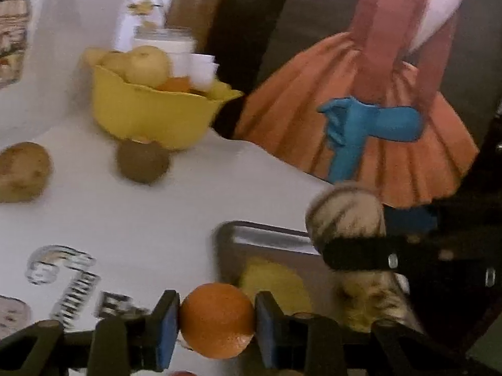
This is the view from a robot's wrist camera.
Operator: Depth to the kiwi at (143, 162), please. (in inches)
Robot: 15.6 inches
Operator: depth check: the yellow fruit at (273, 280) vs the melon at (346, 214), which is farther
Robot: The yellow fruit
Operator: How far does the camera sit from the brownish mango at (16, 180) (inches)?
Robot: 11.5 inches
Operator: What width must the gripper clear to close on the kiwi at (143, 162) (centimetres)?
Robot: 6.0 centimetres
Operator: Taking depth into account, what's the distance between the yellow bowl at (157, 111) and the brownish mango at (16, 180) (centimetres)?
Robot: 19.3 centimetres
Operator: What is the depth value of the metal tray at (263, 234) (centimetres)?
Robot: 38.8 centimetres
